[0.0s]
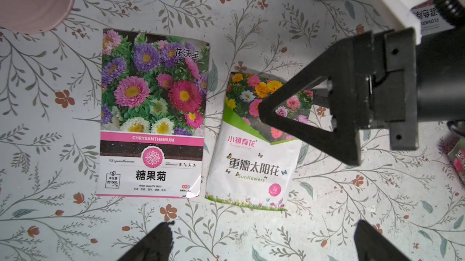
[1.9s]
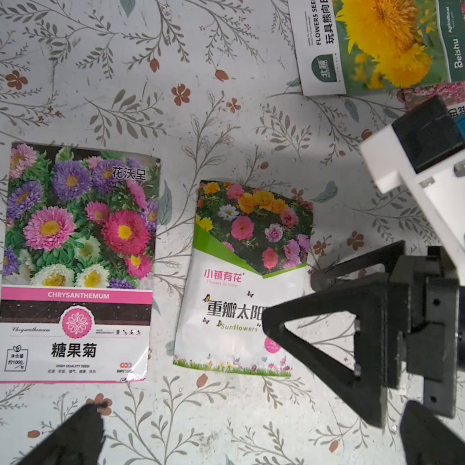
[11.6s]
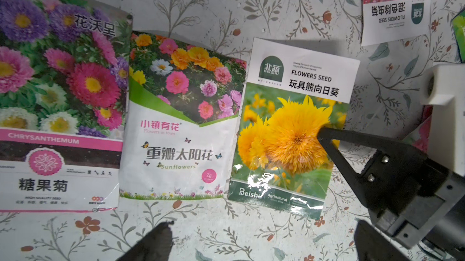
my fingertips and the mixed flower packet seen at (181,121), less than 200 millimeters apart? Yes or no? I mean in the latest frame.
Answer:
Yes
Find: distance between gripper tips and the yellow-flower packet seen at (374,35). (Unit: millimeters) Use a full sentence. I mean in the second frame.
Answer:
The Euclidean distance from the gripper fingertips to the yellow-flower packet seen at (374,35) is 334 millimeters.
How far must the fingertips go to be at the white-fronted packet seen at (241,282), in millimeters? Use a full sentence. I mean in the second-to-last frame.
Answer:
From the end effector fingertips to the white-fronted packet seen at (241,282) it is 168 millimeters.
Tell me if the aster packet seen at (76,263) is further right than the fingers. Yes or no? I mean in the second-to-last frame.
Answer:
No
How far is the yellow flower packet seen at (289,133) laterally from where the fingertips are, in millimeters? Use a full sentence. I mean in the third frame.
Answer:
Lining my fingers up with the yellow flower packet seen at (289,133) takes a sideways move of 34 millimeters right.
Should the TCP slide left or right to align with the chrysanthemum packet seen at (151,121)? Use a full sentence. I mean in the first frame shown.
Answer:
Relative to the gripper, the chrysanthemum packet seen at (151,121) is on the left.
